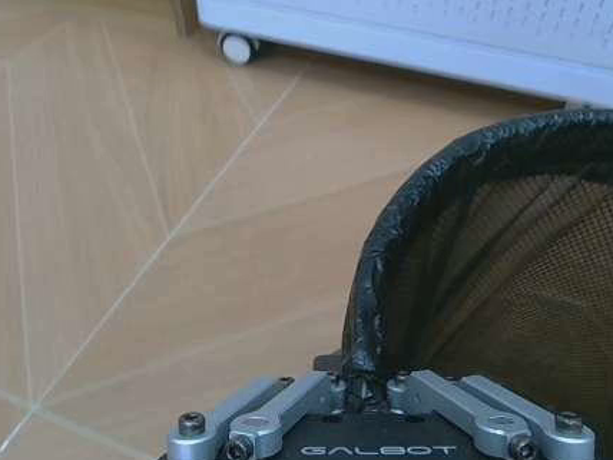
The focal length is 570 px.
Is the spot at [206, 135] less than 96 centimetres away from where the picture was taken? yes
Along the viewing direction, how far away is the spot at [119, 417] (centimetres)? Roughly is fine. Digits only. 46
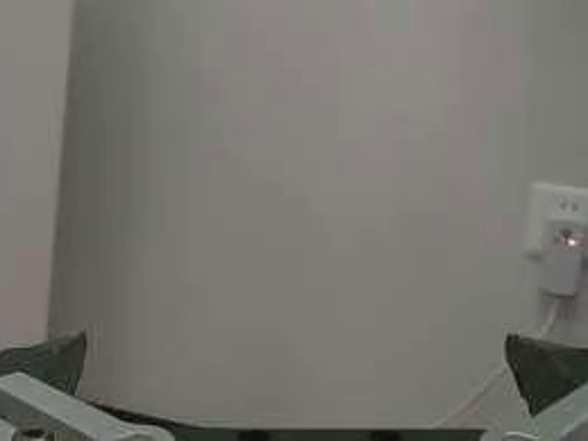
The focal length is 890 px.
Is the spot at [32, 233] less than 40 centimetres away from where the picture was taken? no
Along the viewing direction, how far away is the spot at [441, 198] (centimetres)? Roughly is fine. Digits only. 108
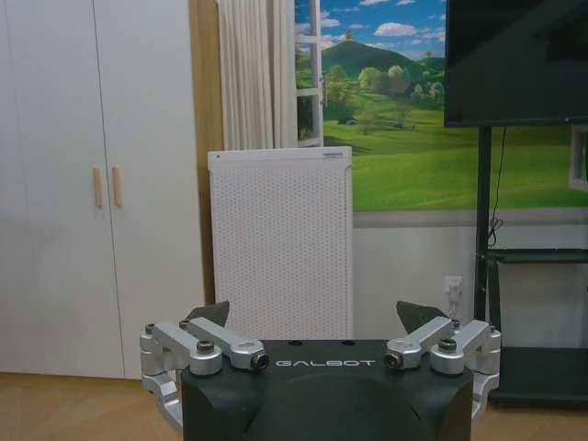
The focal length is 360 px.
Is the spot at [557, 302] less than 400 centimetres away from where the picture was taken? yes
Along the viewing direction, how far away is the spot at [149, 89] (centimetres)? Roughly is fine. Digits only. 145
